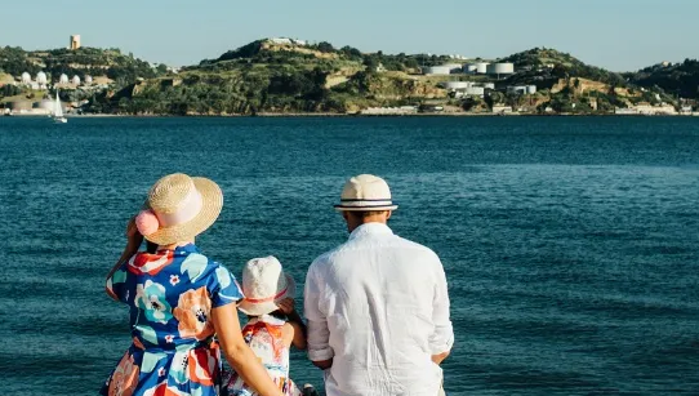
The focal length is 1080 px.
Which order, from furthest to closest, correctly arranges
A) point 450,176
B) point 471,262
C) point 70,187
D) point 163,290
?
point 450,176
point 70,187
point 471,262
point 163,290

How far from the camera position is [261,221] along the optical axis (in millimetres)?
33528

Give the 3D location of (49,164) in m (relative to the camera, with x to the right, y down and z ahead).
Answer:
(-19.17, -2.14, 68.70)

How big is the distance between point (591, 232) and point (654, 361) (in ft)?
52.6

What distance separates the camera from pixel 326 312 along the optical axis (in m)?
5.33

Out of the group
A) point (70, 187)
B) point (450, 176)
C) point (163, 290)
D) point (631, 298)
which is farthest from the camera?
point (450, 176)

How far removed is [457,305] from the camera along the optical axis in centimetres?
1896

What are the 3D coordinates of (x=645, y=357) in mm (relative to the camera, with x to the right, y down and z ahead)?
(4096, 2212, 15187)

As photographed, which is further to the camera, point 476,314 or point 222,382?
point 476,314

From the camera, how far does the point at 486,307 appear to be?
18.7 m

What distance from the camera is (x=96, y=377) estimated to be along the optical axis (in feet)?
45.6

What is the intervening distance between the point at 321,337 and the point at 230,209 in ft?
108

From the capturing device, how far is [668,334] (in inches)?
655

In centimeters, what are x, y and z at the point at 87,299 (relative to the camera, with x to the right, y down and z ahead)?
(-461, 179, 1896)

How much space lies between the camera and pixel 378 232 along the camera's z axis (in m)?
5.22

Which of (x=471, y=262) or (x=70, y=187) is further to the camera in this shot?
(x=70, y=187)

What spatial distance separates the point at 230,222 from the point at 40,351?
719 inches

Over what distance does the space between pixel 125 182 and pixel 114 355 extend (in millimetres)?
39244

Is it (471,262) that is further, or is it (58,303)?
(471,262)

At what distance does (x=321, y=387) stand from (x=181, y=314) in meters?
8.13

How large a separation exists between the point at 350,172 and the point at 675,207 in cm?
2572

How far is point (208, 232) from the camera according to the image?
30.4 m

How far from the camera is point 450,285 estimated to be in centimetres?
2113
